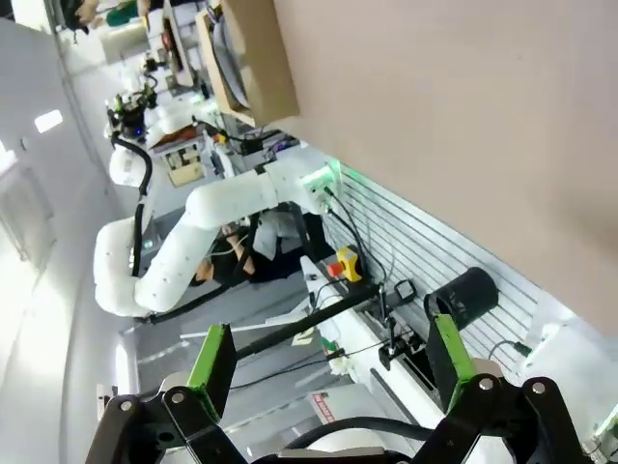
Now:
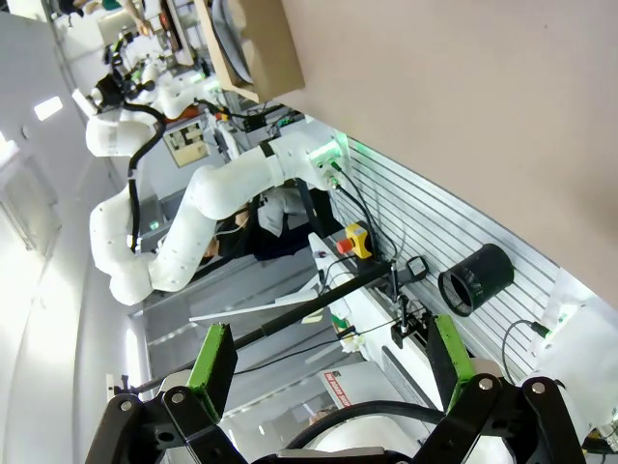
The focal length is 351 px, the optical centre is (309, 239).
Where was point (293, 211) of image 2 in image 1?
[286, 235]
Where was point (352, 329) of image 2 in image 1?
[342, 351]
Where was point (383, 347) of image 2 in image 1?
[371, 369]
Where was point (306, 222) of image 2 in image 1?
[299, 246]
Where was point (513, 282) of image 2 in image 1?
[497, 304]
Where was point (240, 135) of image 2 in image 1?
[237, 158]
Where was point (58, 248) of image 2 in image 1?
[52, 261]
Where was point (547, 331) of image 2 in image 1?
[530, 350]
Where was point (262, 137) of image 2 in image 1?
[258, 161]
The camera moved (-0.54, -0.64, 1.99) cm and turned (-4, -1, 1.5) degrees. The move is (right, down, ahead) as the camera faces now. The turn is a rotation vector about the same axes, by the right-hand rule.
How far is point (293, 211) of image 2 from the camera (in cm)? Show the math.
Same point in image 1: (286, 235)
Lens distortion: small
With the camera's turn undone = (286, 235) rotated by (4, 1, -1.5) degrees = (292, 211)
Disparity in x = 292 - 293 = -1 px, too small to triangulate
Depth by eye ≈ 318.1 cm
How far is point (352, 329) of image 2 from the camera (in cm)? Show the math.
Same point in image 1: (342, 351)
Lens distortion: small
With the camera's turn undone = (342, 351) rotated by (4, 1, -1.5) degrees = (350, 324)
Disparity in y = 324 - 329 = -5 px, too small to triangulate
Depth by eye ≈ 120.6 cm
